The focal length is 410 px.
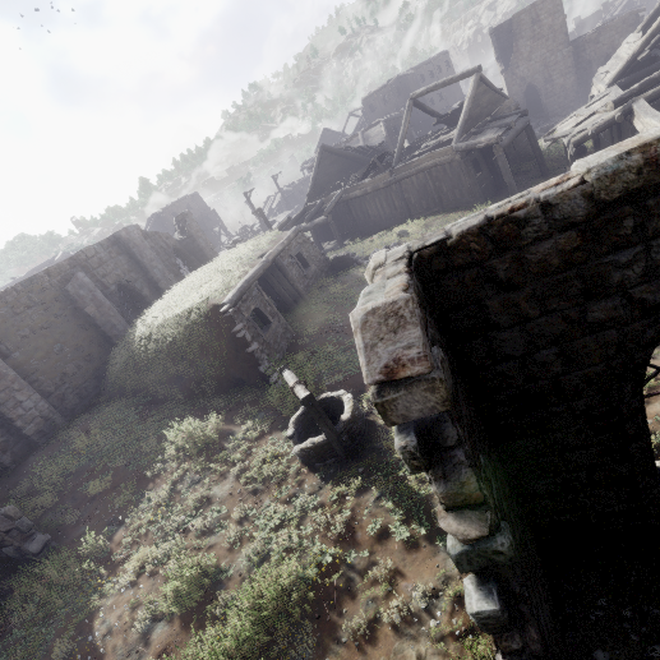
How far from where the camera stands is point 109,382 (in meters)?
16.2

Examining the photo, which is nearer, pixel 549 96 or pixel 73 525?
pixel 73 525

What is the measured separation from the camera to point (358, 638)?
6.07m

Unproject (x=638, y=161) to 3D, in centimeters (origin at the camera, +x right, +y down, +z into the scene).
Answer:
(263, -142, 338)

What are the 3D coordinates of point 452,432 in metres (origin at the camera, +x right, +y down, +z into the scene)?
(1.00, 0.83, 3.21)

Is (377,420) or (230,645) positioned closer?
(230,645)

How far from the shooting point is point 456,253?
4.07 m

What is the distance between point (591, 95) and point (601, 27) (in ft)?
69.1

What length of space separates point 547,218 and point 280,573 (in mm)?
7052

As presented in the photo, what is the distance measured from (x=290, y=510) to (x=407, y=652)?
3837 millimetres

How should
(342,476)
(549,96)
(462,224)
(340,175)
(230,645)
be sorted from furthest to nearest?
(549,96), (340,175), (342,476), (230,645), (462,224)

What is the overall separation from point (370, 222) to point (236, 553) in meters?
25.1

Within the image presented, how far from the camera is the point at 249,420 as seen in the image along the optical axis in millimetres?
12202

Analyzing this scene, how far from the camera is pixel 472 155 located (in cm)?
2355

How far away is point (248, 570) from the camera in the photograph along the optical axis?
7.74 metres

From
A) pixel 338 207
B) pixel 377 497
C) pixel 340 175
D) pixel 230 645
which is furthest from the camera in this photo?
pixel 340 175

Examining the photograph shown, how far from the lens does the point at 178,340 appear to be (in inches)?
558

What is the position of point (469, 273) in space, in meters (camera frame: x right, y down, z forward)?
(1.44, -0.57, 4.14)

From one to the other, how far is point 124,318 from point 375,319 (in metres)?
19.7

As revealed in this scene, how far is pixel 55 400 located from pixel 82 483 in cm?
528

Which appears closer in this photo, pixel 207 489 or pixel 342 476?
pixel 342 476

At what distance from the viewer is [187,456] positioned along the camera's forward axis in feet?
38.2

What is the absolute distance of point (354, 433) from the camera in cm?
963
